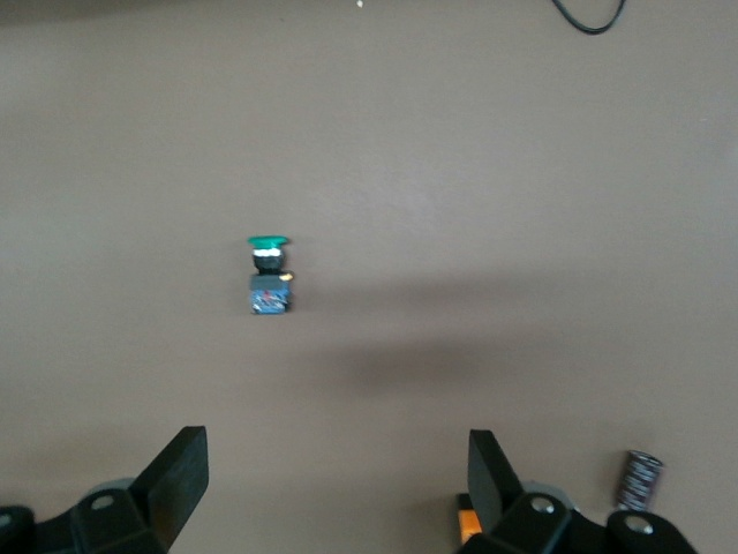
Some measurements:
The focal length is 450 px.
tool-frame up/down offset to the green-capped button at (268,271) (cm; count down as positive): -3.3
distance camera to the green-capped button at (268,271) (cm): 44.8
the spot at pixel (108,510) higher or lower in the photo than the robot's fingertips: lower
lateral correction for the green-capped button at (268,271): left
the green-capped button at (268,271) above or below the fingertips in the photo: above
